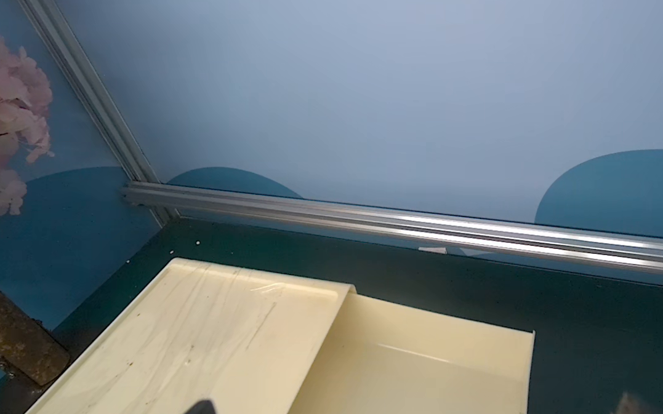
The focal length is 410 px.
Which is nearer to us in this shot, pixel (210, 291) or pixel (381, 148)?
Answer: That would be pixel (210, 291).
From where this photo was taken, how far away is pixel (17, 331) (centimeters)?
Answer: The camera is 63.5 centimeters from pixel (17, 331).
Estimate how far pixel (210, 291) lies from pixel (129, 376) in the physical scene. Answer in centimeters.
Answer: Around 8.4 centimeters, point to point.
What is the distance between pixel (381, 148) and pixel (465, 184), measured point to point (centimeters)?
Answer: About 13.6 centimeters apart.
Pixel (129, 376) — depth (centimeters)?
Answer: I'd estimate 36.2 centimeters.
Of the two, pixel (643, 97) and pixel (465, 184), which is closest to the camera?
Answer: That's pixel (643, 97).
